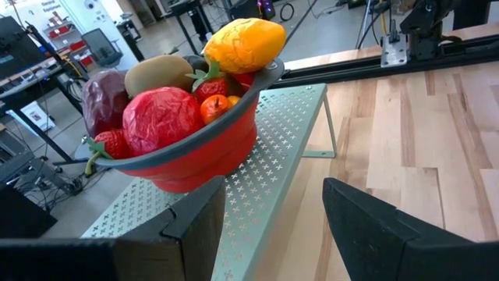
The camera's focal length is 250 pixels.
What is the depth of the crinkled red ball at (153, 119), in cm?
21.9
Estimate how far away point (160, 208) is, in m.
0.269
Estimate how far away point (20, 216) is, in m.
2.017
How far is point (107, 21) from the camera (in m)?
4.493
